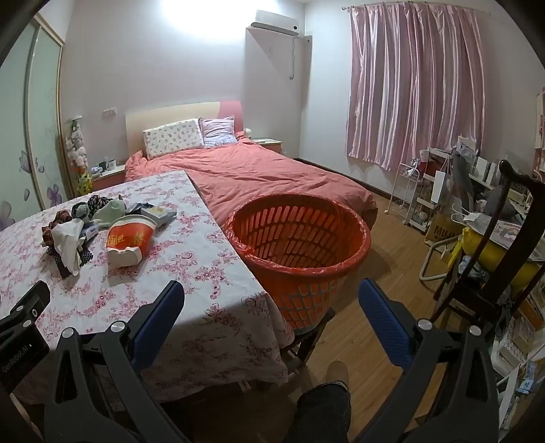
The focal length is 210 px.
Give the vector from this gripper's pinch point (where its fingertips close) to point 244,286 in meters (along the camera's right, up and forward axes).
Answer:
(-0.034, -0.040, 0.107)

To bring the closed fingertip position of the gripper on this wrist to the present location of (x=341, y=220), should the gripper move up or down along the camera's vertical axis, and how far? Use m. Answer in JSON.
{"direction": "up", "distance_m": 0.038}

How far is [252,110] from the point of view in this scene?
258.3cm

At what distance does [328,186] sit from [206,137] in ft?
5.356

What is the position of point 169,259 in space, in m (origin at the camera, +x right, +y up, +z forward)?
(-0.146, -0.054, 0.269)

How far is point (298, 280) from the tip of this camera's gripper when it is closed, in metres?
0.162

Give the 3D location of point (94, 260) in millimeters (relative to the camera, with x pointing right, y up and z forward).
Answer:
(-290, -64, 244)

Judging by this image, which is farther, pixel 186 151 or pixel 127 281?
pixel 186 151

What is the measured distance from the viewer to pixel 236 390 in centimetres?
62.9

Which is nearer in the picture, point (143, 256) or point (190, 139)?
point (143, 256)

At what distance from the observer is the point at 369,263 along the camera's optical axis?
4.235 feet

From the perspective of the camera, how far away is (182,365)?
0.631 ft

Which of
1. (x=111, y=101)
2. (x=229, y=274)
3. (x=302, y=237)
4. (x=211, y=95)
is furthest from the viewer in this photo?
(x=211, y=95)

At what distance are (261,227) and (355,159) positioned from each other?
247.1cm

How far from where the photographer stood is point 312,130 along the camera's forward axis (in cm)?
297.7

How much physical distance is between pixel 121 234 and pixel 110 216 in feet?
0.430

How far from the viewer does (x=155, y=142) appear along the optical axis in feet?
6.041

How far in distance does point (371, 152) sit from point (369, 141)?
12.8 centimetres

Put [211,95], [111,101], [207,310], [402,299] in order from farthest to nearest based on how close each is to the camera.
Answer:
[211,95]
[111,101]
[402,299]
[207,310]

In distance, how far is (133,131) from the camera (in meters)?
1.776

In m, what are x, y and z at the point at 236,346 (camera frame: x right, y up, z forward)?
(-0.045, -0.156, 0.226)

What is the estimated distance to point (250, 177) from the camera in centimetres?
132.9

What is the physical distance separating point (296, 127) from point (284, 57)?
117.9 cm

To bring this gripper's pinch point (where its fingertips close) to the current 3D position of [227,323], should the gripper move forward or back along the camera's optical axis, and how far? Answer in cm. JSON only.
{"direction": "forward", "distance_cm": 8.0}

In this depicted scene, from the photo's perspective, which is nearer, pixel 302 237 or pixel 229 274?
pixel 229 274

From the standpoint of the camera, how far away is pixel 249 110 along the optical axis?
2.555 meters

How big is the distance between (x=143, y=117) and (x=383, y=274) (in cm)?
267.2
